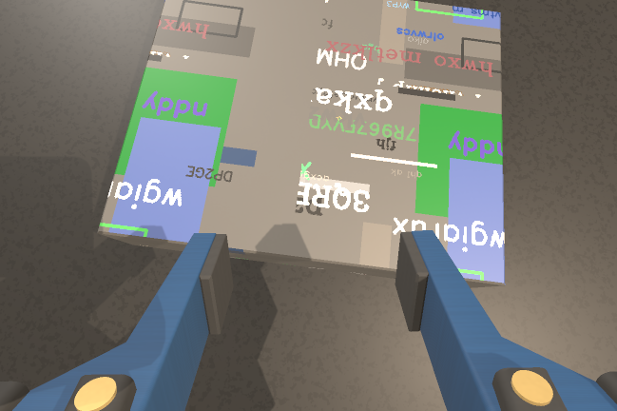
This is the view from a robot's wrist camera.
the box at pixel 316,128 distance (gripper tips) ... 76 mm
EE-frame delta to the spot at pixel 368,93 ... right by 23 mm, up by 19 mm, forward by 87 mm
